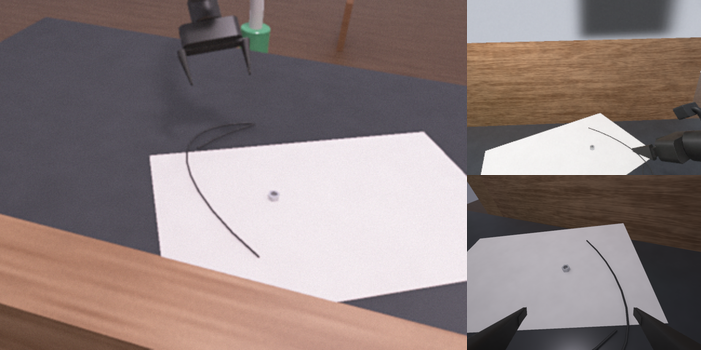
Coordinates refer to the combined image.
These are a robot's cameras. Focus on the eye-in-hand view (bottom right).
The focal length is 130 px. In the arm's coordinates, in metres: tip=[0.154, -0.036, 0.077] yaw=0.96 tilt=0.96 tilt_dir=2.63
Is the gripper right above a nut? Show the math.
Nut: pixel (566, 269)
Where the gripper would land if it went straight down: (591, 346)
Error right in the picture ≈ -0.056 m
Error up in the picture ≈ 0.177 m
Picture right, in the arm's axes = (cos(yaw), sin(yaw)) = (cos(0.96), sin(0.96)) = (0.574, 0.819)
Picture up, in the arm's axes = (-sin(yaw), cos(yaw)) = (-0.819, 0.574)
Move = error right × picture right + error up × picture up = -0.056 × (0.574, 0.819) + 0.177 × (-0.819, 0.574) = (-0.177, 0.056) m
Goal = tip + move = (0.154, -0.036) + (-0.177, 0.056) = (-0.023, 0.020) m
Distance to move = √((-0.177)² + 0.056²) = 0.186 m
Lined up (within 0.02 m)? 0.186 ≥ 0.02, so no
